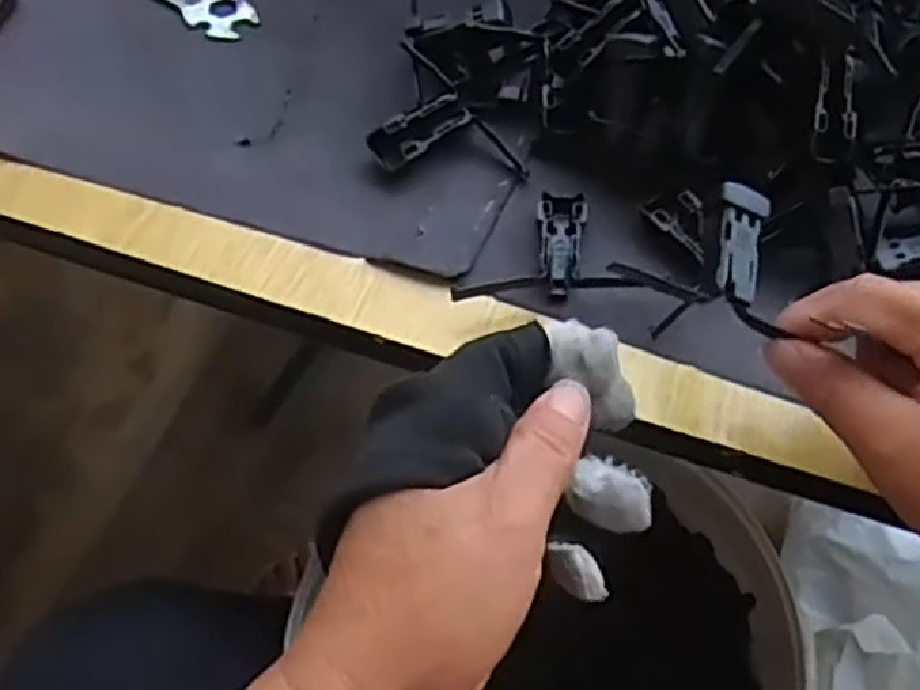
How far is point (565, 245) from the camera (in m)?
0.355
